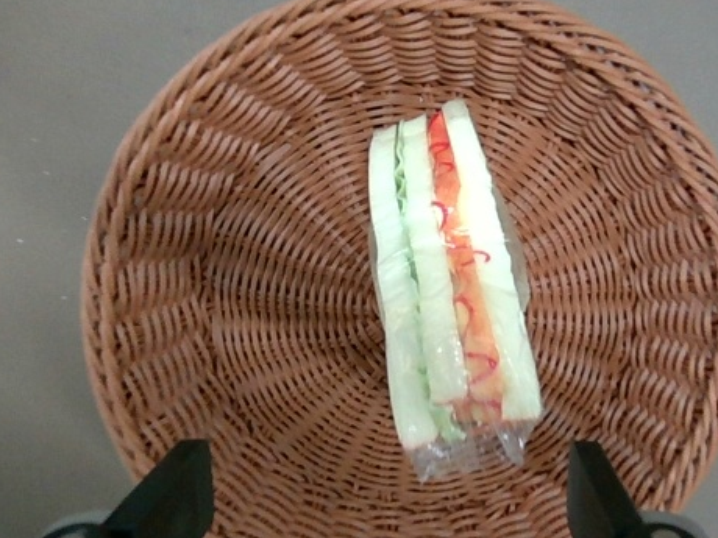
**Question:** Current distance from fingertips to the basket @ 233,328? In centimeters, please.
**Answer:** Distance is 17.1 centimeters.

